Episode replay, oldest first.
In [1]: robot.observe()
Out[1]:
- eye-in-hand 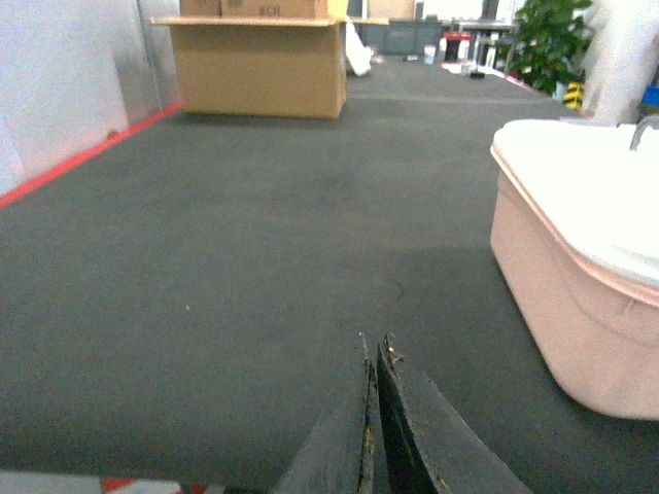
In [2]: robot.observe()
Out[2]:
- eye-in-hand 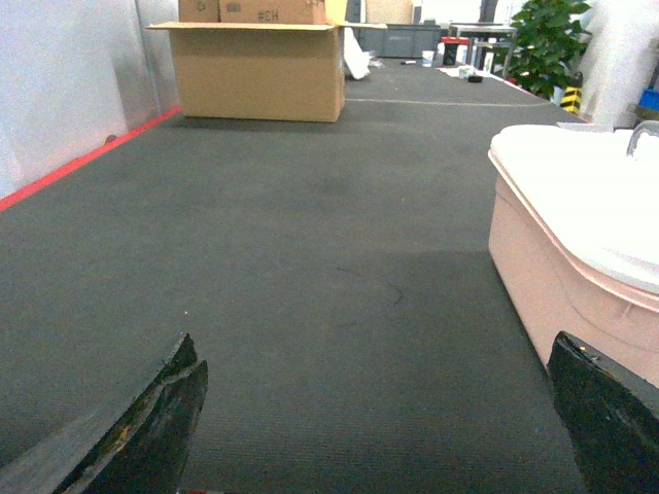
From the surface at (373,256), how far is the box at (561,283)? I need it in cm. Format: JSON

{"estimate_cm": 26.7}

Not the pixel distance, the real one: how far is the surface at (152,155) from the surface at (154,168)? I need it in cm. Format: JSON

{"estimate_cm": 8.7}

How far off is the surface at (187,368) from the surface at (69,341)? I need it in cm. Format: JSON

{"estimate_cm": 40.4}

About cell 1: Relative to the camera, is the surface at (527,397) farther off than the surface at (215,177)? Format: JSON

{"estimate": false}

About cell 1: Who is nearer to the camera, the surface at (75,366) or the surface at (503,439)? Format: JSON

{"estimate": "surface at (503,439)"}

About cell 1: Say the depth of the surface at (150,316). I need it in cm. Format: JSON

{"estimate_cm": 43.9}

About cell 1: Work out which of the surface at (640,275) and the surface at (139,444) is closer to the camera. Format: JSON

{"estimate": "surface at (640,275)"}

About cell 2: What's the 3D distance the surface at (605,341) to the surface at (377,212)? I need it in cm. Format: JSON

{"estimate_cm": 43.4}

